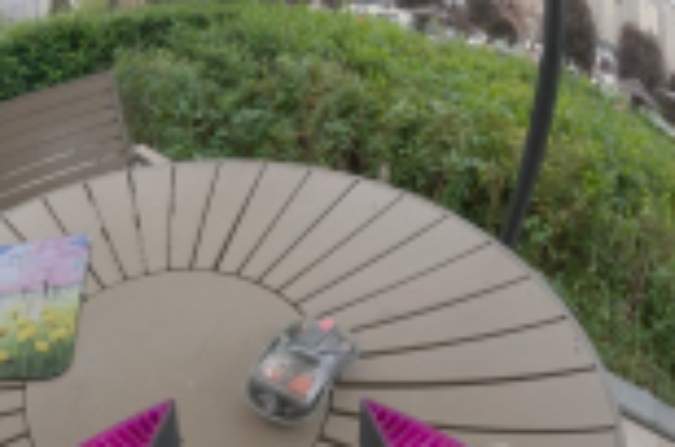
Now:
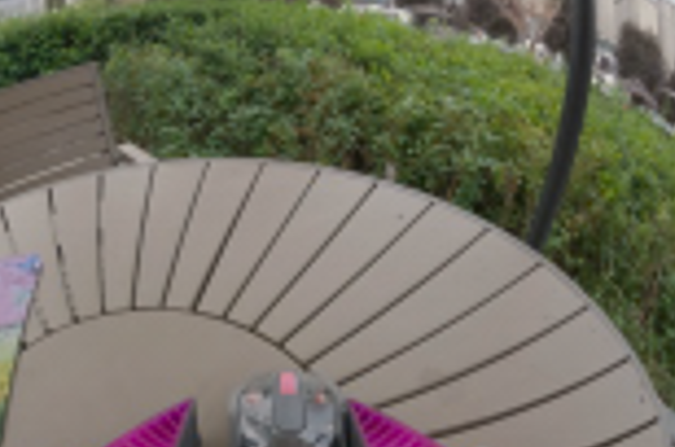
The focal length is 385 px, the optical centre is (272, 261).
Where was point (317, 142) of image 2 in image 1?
[316, 144]
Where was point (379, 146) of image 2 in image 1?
[373, 147]
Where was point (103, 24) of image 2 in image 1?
[108, 28]
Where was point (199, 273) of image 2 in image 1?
[218, 246]
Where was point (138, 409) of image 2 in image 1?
[178, 334]
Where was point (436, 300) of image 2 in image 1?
[396, 265]
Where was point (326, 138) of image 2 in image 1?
[323, 140]
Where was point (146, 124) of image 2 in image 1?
[152, 126]
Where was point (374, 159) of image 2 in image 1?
[369, 160]
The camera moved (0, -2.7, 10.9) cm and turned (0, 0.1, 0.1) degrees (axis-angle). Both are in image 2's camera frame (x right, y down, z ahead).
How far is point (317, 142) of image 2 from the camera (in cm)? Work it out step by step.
Same point in image 1: (316, 144)
Lens distortion: small
Corrected for the turn = (316, 144) rotated by (0, -0.1, -0.1) degrees = (315, 144)
Shift in x = 315 - 317 = -2 px, too small to triangulate
Depth ≈ 182.8 cm
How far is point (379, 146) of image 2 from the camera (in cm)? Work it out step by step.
Same point in image 1: (373, 147)
Lens distortion: too large to triangulate
Depth ≈ 168.8 cm
